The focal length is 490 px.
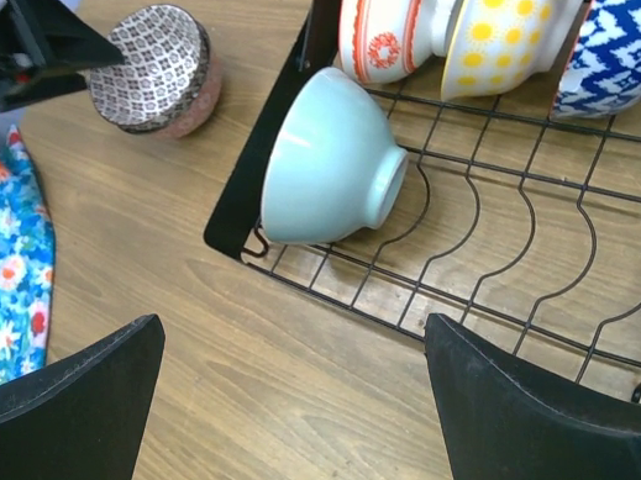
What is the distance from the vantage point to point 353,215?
29.8cm

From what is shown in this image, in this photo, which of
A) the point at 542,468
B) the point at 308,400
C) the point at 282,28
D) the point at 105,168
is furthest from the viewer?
the point at 105,168

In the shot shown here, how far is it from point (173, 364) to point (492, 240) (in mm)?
277

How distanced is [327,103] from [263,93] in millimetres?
194

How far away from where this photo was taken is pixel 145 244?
1.520ft

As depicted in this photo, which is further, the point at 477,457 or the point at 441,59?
the point at 441,59

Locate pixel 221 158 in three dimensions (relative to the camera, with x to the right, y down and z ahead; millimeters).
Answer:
(-92, -75, 452)

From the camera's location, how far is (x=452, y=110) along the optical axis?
1.212 feet

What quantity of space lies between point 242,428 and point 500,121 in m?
0.299

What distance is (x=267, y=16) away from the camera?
1.572 ft

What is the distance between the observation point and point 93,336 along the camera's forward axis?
458mm

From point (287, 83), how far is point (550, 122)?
0.185 m

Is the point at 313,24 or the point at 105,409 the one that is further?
the point at 313,24

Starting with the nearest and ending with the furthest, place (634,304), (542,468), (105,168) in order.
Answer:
(542,468) → (634,304) → (105,168)

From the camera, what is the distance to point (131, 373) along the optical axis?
0.402 feet

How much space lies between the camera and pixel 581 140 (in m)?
0.326

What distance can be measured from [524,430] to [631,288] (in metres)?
0.259

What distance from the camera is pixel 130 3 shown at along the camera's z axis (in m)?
0.581

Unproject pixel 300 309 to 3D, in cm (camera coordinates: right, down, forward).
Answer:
(-1.6, 5.4, 37.6)

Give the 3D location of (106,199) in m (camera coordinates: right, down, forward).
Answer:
(-0.224, -0.043, 0.504)

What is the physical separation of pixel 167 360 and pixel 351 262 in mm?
186

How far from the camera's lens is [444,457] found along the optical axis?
304 millimetres
